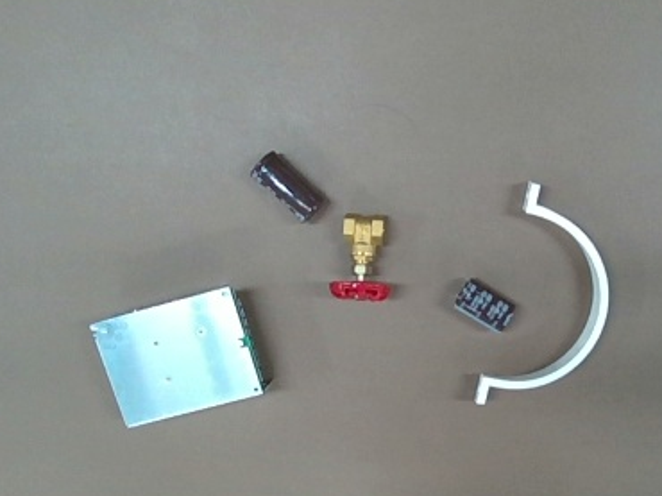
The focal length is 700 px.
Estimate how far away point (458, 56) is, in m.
0.587
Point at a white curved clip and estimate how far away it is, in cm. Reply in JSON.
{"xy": [550, 373], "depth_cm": 61.2}
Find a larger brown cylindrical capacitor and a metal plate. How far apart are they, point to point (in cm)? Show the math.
Larger brown cylindrical capacitor: at (276, 174), depth: about 58.4 cm
Metal plate: at (179, 355), depth: about 60.2 cm
Offset across the image: about 17.7 cm
Depth offset = 60.2 - 58.4 = 1.8 cm
Total distance = sqrt(offset across the image^2 + depth offset^2) = sqrt(17.7^2 + 1.8^2) = 17.8 cm
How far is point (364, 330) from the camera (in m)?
0.632
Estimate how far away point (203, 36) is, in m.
0.590
